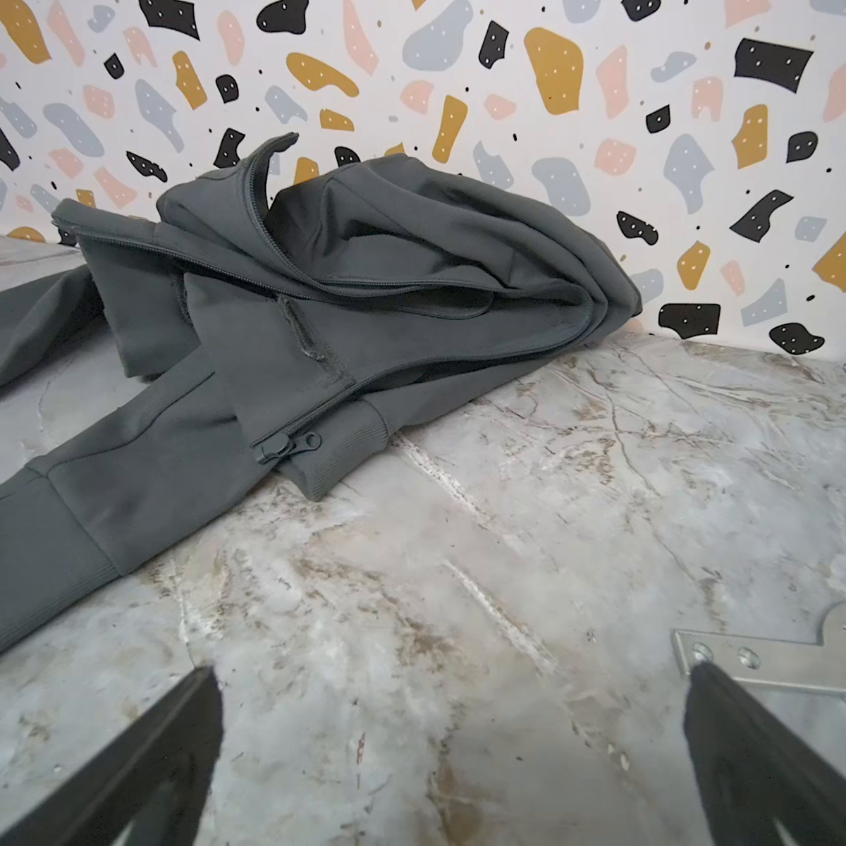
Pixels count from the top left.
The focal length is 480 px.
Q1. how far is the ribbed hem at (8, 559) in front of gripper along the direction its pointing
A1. 10.6 centimeters

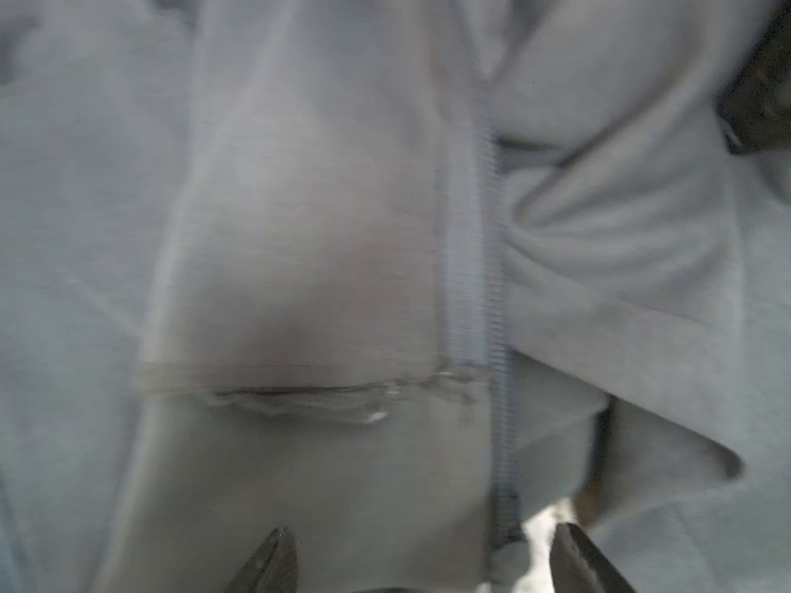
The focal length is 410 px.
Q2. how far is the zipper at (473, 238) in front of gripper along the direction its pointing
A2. 5.2 centimeters

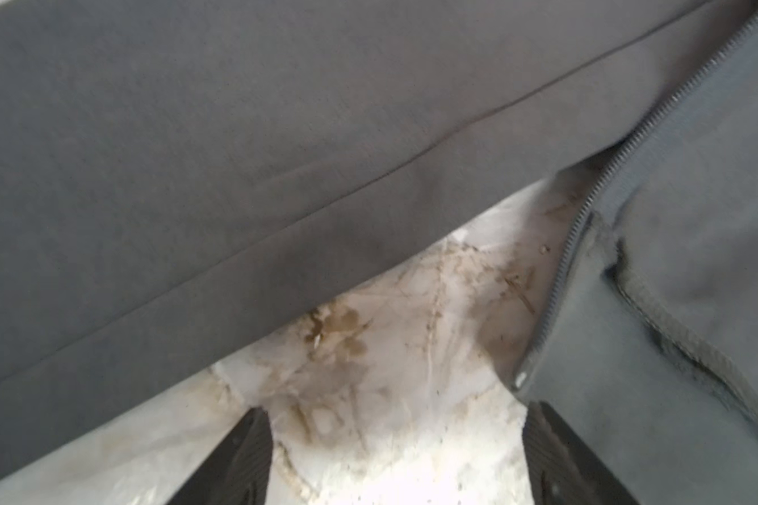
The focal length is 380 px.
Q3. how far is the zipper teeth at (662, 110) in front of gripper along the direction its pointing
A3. 7.8 centimeters

